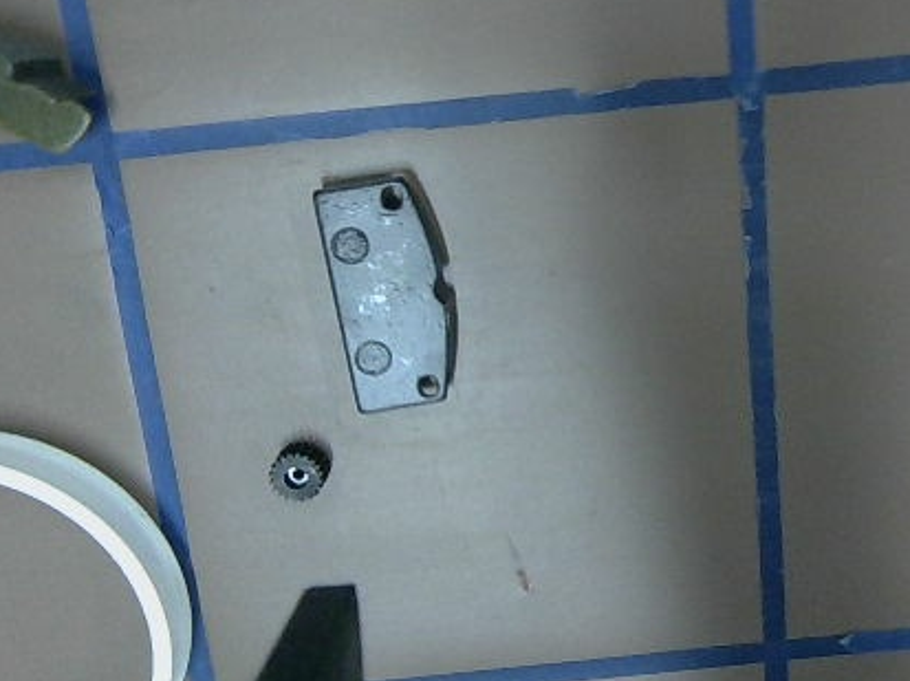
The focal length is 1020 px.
- Tell me how wide the small black toothed bearing gear is.
- 2.3 cm
